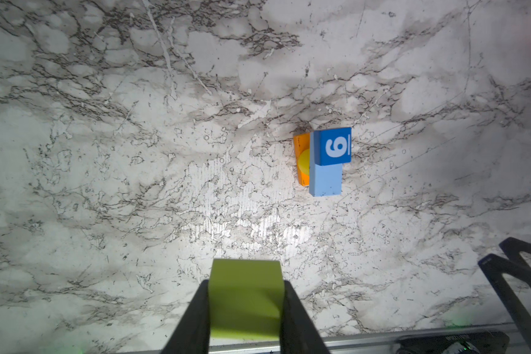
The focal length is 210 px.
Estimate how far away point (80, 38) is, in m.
0.210
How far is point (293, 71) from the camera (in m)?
0.240
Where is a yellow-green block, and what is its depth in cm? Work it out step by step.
Position in the image: (246, 285)
Edges: (208, 298), (283, 300)
Apparent span = √((283 - 208)² + (300 - 298)²) = 75 px
True span ≈ 3.0 cm
Distance = focal length × true span / apparent span = 210 × 3.0 / 75 = 8.4 cm
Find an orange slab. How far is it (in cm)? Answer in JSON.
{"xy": [302, 139], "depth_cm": 24.2}
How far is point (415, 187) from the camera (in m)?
0.288
